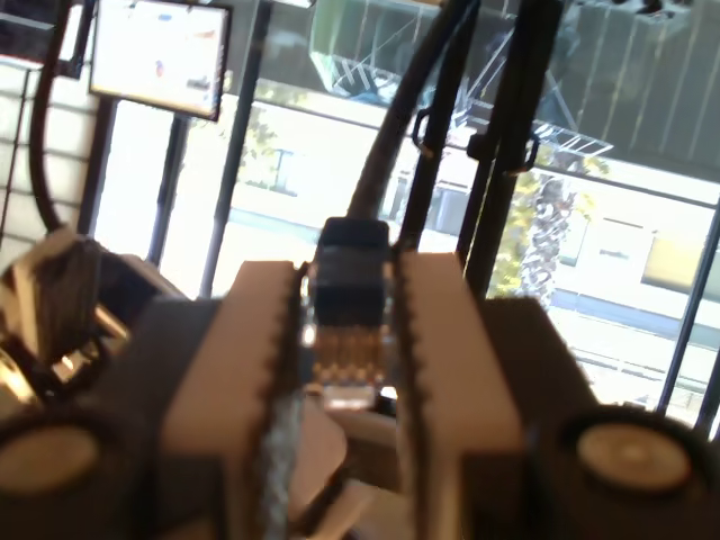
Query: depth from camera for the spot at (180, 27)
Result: 82 inches, roughly.
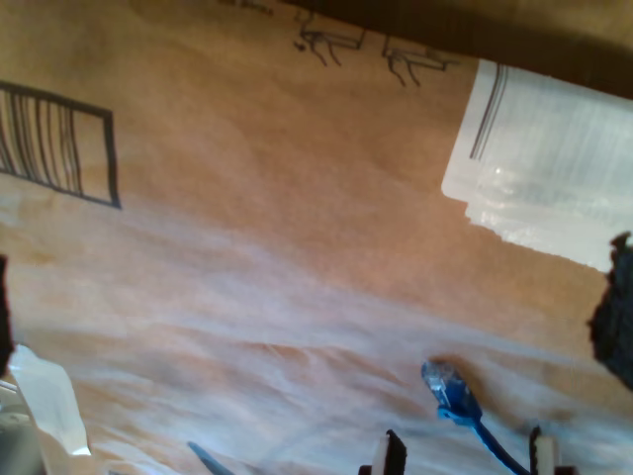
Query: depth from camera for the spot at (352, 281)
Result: 8 inches, roughly.
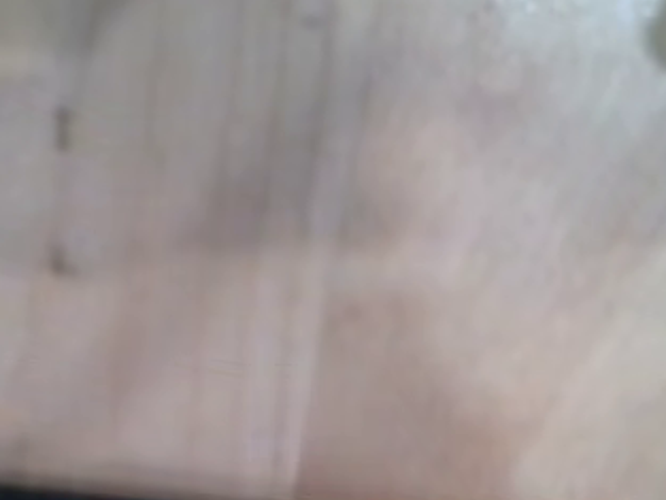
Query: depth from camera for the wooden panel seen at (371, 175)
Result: 4 inches, roughly.
